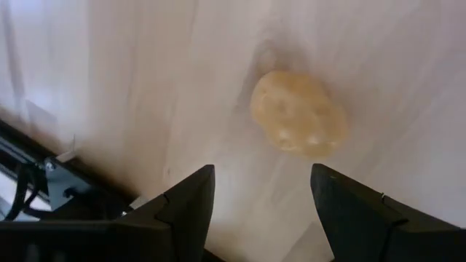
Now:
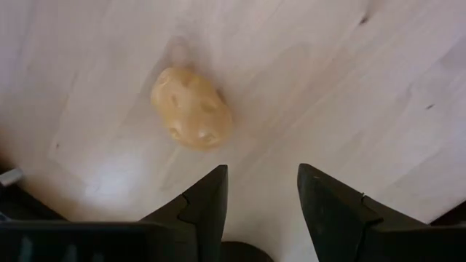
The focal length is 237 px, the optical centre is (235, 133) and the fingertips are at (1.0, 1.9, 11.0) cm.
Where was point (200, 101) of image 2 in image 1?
[308, 104]
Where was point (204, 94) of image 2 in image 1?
[311, 95]
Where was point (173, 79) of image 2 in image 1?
[275, 87]
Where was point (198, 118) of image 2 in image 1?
[307, 124]
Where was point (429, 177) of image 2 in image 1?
out of view
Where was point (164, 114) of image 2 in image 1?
[269, 125]
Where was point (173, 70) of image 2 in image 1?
[272, 77]
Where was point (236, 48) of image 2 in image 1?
[334, 34]
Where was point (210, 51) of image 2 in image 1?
[303, 46]
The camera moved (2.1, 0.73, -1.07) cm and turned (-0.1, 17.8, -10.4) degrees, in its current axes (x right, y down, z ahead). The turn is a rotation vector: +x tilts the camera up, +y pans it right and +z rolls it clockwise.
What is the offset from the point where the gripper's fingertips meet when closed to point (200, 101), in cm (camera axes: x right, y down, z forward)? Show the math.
In image 1: (308, 104)
Lens distortion: small
Without the rotation = (308, 104) rotated by (0.1, -17.8, 10.4) degrees = (236, 111)
Shift in x = 236 - 200 = 36 px
Pixels from centre = 236 - 235 = 1 px
Depth = (focal length × move right - pixels from centre × move ahead) / shift = (237 × 2.1 - 1 × (-1.07)) / 36 = (497.7 - (-1.07)) / 36 = 498.77 / 36 = 13.9 cm
Right of the camera = (x - centre x) × depth / focal length = (200 - 235) × 13.9 / 237 = -2.1 cm
Down from the camera = (y - centre y) × depth / focal length = (101 - 133) × 13.9 / 237 = -1.9 cm
Offset = (right, down, depth) - fingertips = (-2.1, -1.9, 13.9) - (1.0, 1.9, 11.0) = (-3.1, -3.8, 2.9) cm
If I closed now, would that point be between the fingertips? no
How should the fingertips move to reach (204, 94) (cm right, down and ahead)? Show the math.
In image 1: (311, 95)
Lens distortion: small
Without the rotation = (311, 95) rotated by (0.1, -17.8, 10.4) degrees = (241, 104)
Shift in x = 241 - 204 = 37 px
Pixels from centre = 241 - 235 = 6 px
Depth = (focal length × move right - pixels from centre × move ahead) / shift = (237 × 2.1 - 6 × (-1.07)) / 37 = (497.7 - (-6.42)) / 37 = 504.12 / 37 = 13.6 cm
Right of the camera = (x - centre x) × depth / focal length = (204 - 235) × 13.6 / 237 = -1.8 cm
Down from the camera = (y - centre y) × depth / focal length = (94 - 133) × 13.6 / 237 = -2.2 cm
Offset = (right, down, depth) - fingertips = (-1.8, -2.2, 13.6) - (1.0, 1.9, 11.0) = (-2.8, -4.1, 2.6) cm
If I closed now, would that point be between the fingertips? no
